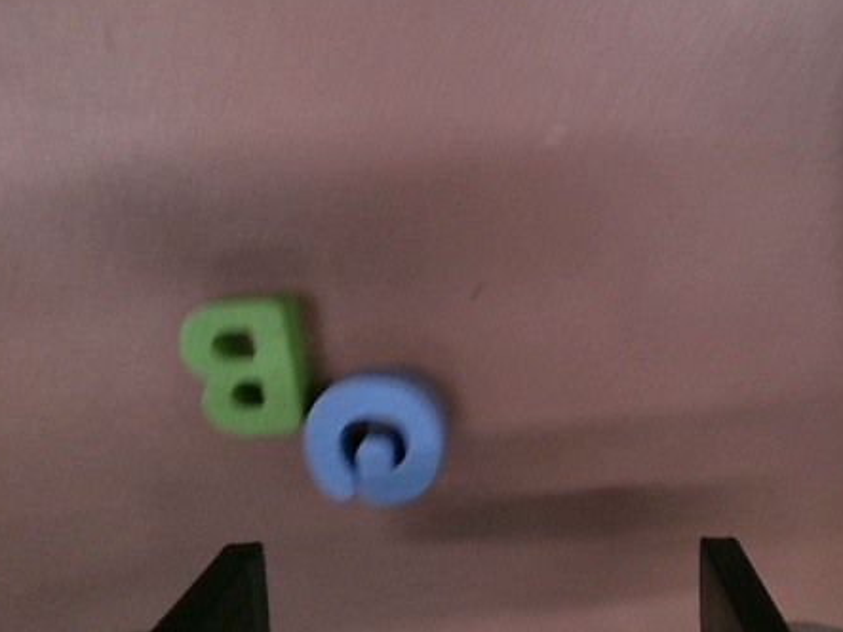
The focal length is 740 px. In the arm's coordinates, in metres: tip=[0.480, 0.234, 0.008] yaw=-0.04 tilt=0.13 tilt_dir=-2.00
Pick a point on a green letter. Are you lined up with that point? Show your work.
Green letter: at (242, 343)
Spot straight below the gripper: (489, 516)
Offset right in the image ≈ -0.055 m
Offset up in the image ≈ 0.045 m
Image right, in the arm's axes = (cos(yaw), sin(yaw)) = (cos(-0.04), sin(-0.04)) = (0.999, -0.040)
Image up, in the arm's axes = (-sin(yaw), cos(yaw)) = (0.040, 0.999)
Move = offset right * image right + offset up * image up = -0.055 * (0.999, -0.040) + 0.045 * (0.040, 0.999) = (-0.053, 0.047) m
Target = tip + move = (0.480, 0.234) + (-0.053, 0.047) = (0.427, 0.281) m
Distance to move = sqrt((-0.053)^2 + 0.047^2) = 0.071 m
Lined up (within 0.02 m)? 0.071 >= 0.02, so no
